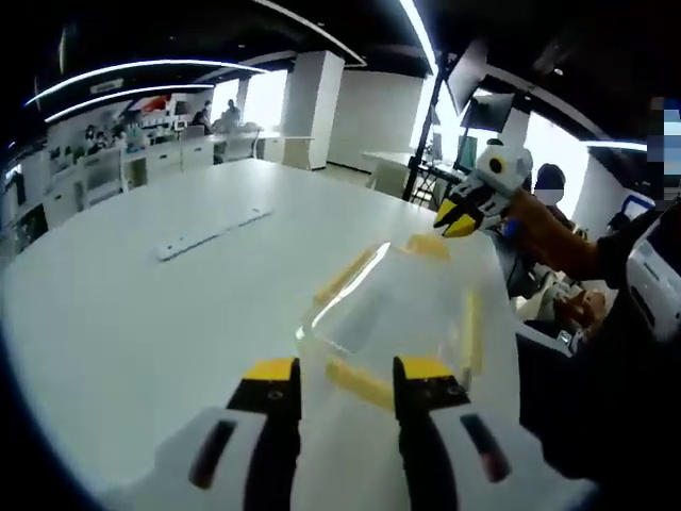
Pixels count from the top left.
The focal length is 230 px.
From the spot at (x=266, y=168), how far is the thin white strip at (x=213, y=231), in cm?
Around 62.3 centimeters.
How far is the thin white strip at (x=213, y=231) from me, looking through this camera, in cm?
The depth is 39.9 centimeters.
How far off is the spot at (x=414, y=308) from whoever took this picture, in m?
Looks like 0.320 meters.
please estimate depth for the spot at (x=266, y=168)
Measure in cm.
That's 91.4 centimeters.
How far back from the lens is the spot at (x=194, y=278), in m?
The camera is 0.283 meters from the spot at (x=194, y=278).
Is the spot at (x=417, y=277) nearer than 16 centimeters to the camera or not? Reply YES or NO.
NO
